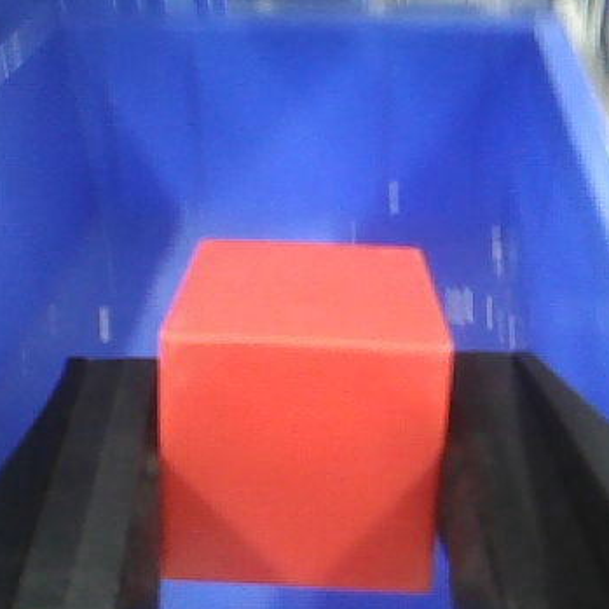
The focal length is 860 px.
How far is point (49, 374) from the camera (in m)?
0.519
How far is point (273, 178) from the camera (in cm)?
64.1
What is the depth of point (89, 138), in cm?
63.8
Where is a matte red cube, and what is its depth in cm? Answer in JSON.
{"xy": [307, 353], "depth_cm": 10.2}
